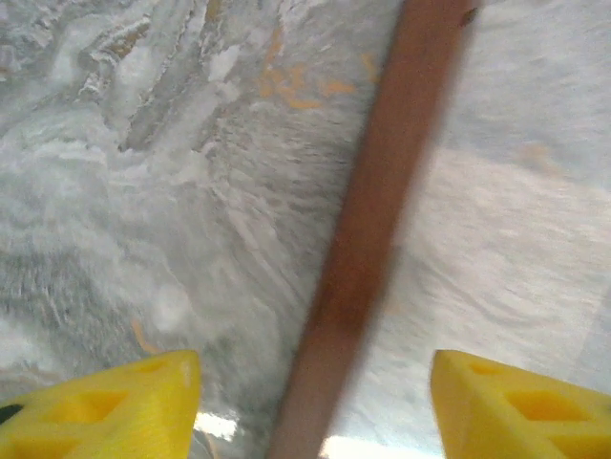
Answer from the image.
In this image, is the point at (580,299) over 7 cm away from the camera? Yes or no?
yes
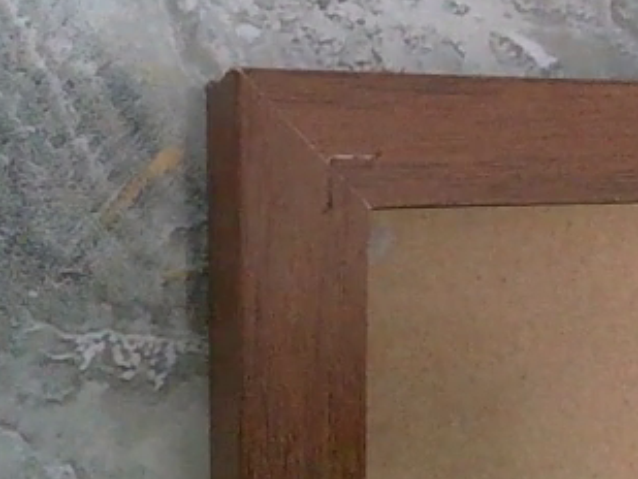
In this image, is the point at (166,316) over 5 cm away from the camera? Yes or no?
yes
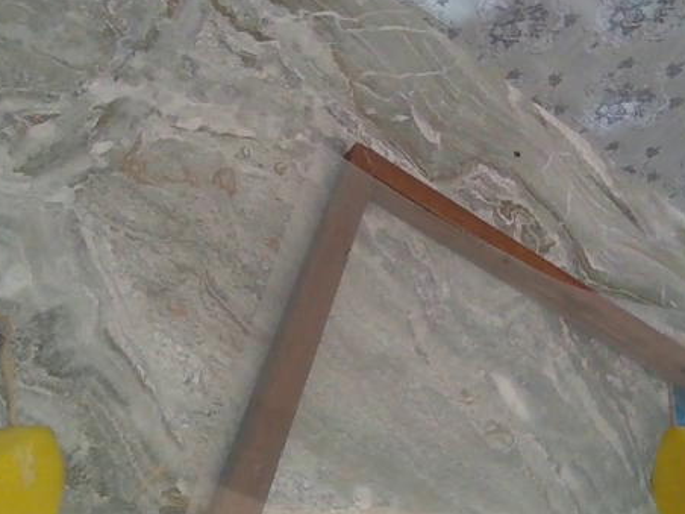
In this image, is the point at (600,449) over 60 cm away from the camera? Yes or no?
no
